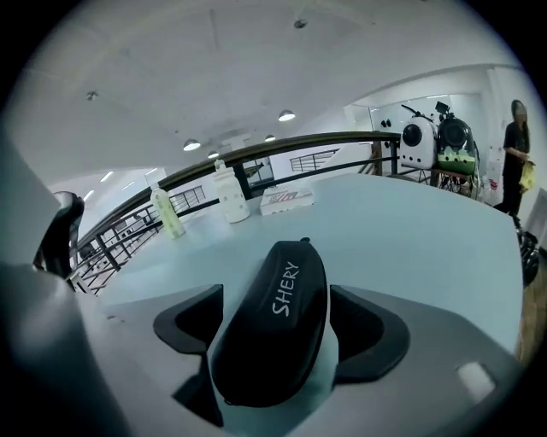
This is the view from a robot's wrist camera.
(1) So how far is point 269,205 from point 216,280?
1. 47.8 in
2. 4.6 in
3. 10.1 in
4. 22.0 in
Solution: 3
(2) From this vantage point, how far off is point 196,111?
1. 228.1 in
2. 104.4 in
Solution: 2
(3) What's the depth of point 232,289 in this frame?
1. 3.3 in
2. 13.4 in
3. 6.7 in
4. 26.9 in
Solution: 3
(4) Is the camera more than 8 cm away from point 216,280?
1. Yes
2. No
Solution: 1
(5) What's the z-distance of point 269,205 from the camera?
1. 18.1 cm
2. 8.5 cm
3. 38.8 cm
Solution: 3
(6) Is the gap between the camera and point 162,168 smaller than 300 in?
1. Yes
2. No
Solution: 1
